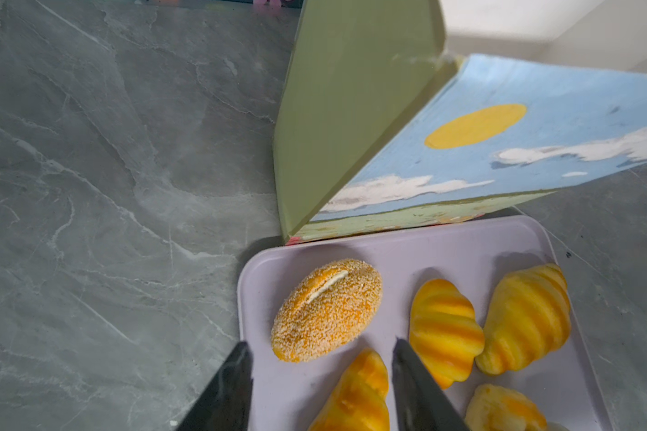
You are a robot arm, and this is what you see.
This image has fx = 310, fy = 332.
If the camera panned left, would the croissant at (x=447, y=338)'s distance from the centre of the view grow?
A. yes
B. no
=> A.
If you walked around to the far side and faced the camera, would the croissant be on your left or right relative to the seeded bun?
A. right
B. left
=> B.
